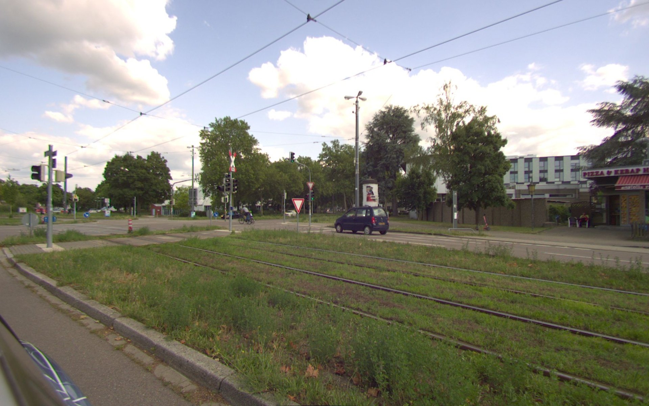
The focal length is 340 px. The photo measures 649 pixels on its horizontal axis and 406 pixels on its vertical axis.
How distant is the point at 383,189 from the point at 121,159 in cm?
5152

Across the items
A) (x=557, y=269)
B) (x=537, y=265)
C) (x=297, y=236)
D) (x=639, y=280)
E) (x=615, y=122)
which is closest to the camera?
(x=639, y=280)

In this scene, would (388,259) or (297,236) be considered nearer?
(388,259)

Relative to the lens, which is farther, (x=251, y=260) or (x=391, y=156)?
(x=391, y=156)

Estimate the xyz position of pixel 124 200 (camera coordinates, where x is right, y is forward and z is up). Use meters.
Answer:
(-41.08, 71.15, 0.34)

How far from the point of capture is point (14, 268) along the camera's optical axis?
26.8 feet

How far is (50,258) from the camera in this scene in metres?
9.31

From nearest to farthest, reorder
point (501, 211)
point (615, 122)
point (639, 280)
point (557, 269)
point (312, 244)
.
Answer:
1. point (639, 280)
2. point (557, 269)
3. point (312, 244)
4. point (501, 211)
5. point (615, 122)

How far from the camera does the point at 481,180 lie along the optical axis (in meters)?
25.2

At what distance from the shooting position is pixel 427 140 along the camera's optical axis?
3299cm

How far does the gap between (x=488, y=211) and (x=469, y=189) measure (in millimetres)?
7412

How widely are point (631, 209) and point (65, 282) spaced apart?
29.8 m

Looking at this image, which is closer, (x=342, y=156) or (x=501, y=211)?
(x=501, y=211)

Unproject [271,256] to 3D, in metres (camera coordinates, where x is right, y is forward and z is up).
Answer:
(-1.52, 10.66, -1.69)

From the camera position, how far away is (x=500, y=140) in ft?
85.1

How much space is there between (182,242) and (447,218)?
101 ft

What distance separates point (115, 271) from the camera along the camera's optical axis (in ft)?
25.8

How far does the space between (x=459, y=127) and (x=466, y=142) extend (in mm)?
3096

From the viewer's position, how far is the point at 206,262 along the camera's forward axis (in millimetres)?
9410

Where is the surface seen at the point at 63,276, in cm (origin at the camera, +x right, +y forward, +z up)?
(-504, 663, -142)

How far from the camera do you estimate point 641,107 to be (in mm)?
45145

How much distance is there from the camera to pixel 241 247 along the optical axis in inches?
491

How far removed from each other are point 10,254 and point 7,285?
19.0 ft
